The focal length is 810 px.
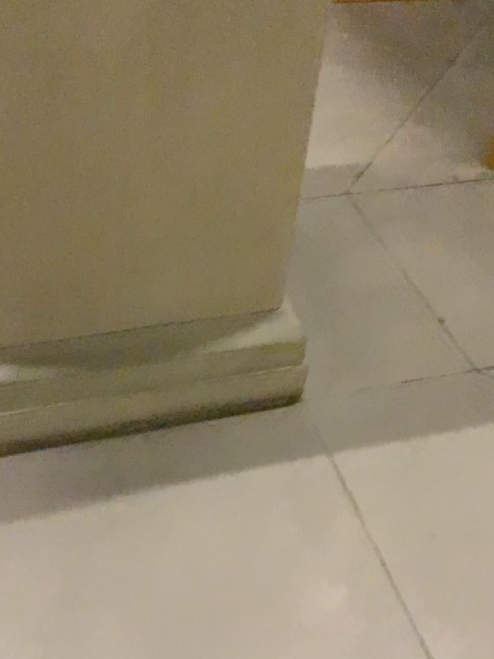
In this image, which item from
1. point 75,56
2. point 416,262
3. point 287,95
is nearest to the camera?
point 75,56

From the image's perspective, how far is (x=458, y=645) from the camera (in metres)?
1.50

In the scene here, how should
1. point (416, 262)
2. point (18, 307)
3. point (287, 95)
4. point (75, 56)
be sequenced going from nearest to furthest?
point (75, 56), point (287, 95), point (18, 307), point (416, 262)

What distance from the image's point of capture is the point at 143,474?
5.66 ft

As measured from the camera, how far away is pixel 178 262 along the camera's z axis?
1.62 metres

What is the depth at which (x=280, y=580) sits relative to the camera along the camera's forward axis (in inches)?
61.6

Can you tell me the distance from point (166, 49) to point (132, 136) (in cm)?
16

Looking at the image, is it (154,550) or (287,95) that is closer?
(287,95)

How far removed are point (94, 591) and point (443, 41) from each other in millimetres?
3108

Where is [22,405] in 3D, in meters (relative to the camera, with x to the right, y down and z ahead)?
(-0.47, 0.16, 1.67)

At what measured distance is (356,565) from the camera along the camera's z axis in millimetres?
1608

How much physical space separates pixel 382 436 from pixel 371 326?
0.38 metres

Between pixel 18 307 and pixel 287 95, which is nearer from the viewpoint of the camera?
pixel 287 95

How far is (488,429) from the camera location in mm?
1923

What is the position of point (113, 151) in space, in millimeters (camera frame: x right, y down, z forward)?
(-234, -311, 1413)

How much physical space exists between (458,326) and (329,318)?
354 mm

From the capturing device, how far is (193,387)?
1800 millimetres

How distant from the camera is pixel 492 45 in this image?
374cm

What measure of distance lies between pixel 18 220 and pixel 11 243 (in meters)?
0.05

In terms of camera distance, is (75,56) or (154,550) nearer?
(75,56)

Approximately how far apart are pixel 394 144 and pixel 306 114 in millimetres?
1558

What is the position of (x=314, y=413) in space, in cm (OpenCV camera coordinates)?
(16, 20, 190)

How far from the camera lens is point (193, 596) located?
152cm
